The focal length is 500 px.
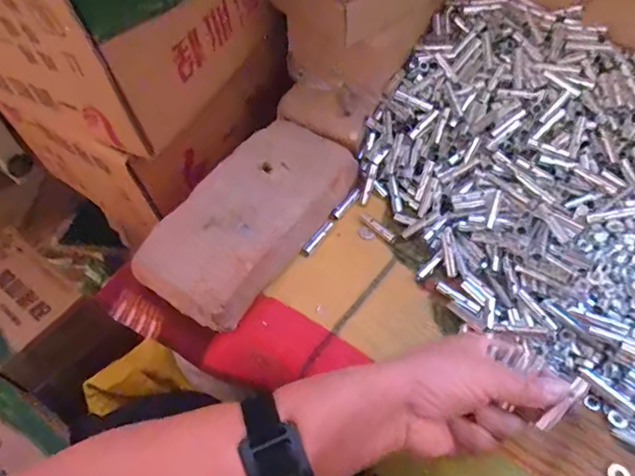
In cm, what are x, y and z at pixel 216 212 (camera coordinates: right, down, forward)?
(-9.8, -2.5, 47.9)

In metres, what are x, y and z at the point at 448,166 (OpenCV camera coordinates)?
(0.140, -0.077, 0.530)

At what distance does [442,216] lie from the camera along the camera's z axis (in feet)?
1.68

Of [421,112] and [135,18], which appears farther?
[421,112]

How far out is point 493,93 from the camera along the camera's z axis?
54.0cm

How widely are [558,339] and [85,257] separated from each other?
39.34 inches

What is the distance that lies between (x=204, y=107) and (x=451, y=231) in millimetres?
293

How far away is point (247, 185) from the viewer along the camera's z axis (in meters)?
0.50

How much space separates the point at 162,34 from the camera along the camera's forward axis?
0.44 meters

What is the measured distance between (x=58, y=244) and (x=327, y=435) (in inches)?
37.66

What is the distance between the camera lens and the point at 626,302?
0.42 metres

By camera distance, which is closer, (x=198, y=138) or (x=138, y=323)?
(x=138, y=323)

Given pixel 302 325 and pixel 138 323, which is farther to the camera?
pixel 138 323

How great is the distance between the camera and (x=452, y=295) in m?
0.47

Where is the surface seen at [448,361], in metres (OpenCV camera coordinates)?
(0.086, 0.081, 0.326)

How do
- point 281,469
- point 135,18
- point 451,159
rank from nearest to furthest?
point 281,469 < point 135,18 < point 451,159

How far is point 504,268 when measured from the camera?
467 mm

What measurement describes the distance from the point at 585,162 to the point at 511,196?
0.09 meters

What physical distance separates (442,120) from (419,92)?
43mm

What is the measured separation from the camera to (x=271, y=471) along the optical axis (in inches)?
11.51

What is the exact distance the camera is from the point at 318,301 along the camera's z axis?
0.50 m

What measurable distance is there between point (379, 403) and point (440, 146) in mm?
313

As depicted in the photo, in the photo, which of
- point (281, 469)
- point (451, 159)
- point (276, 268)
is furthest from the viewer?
point (451, 159)
